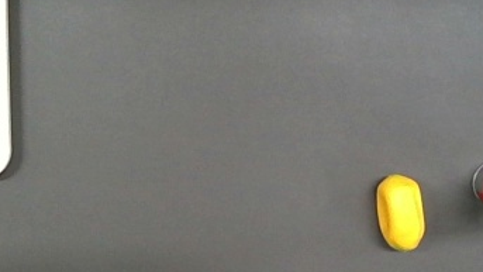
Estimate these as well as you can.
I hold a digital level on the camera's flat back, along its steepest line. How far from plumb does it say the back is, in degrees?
85°.

